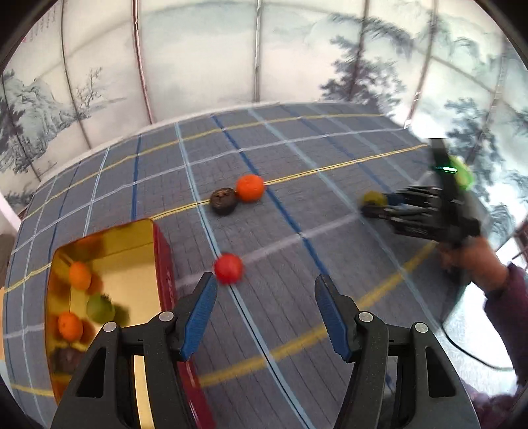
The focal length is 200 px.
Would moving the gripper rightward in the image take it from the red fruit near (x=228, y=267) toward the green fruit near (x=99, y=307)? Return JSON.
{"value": "no"}
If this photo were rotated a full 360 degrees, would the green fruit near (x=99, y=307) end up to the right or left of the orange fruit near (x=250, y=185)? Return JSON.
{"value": "left"}
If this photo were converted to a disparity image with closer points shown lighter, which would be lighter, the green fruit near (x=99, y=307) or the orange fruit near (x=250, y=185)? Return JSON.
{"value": "the green fruit"}
